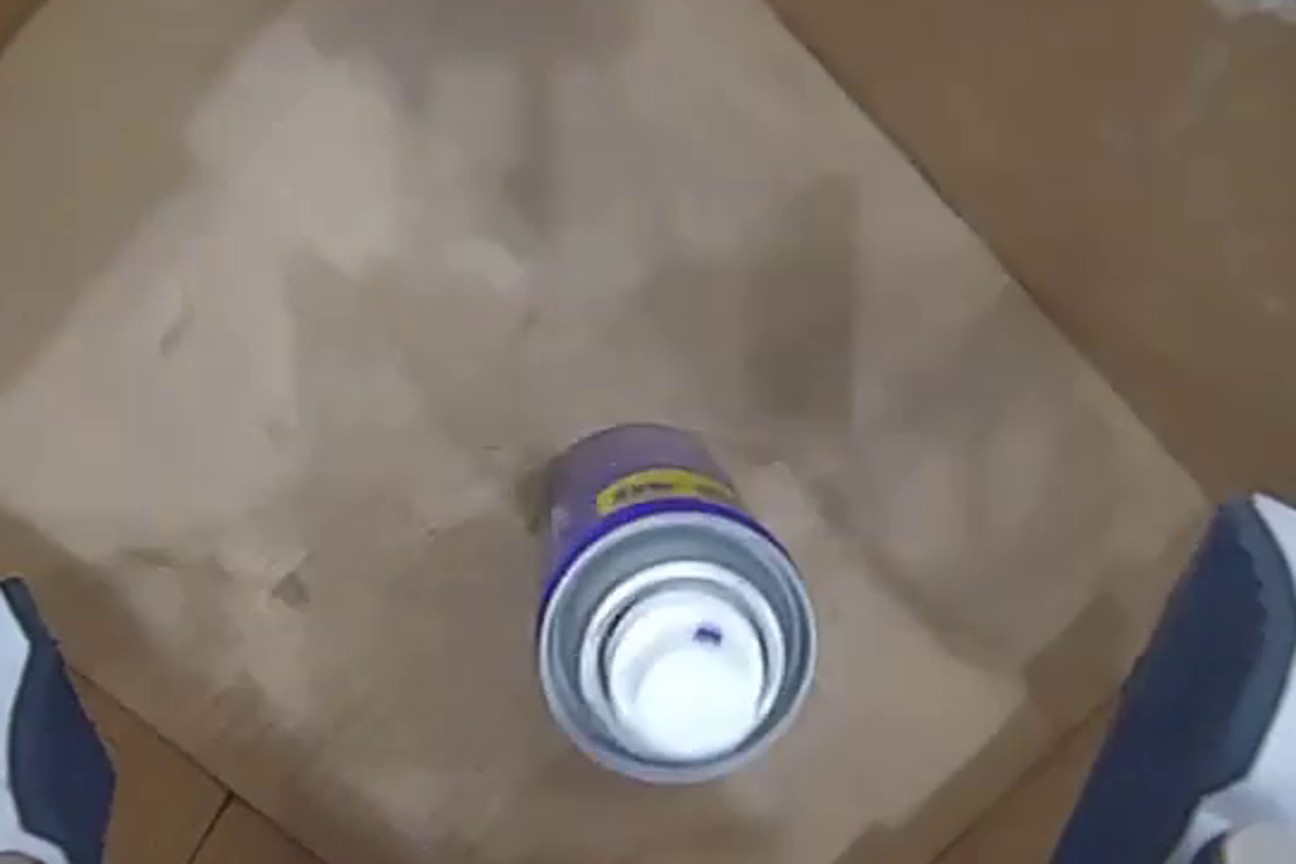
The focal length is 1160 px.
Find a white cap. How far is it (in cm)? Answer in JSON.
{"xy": [686, 662], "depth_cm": 16.8}
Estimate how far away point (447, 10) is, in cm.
25.2
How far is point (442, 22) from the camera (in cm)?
25.3
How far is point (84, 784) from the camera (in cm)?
10.3
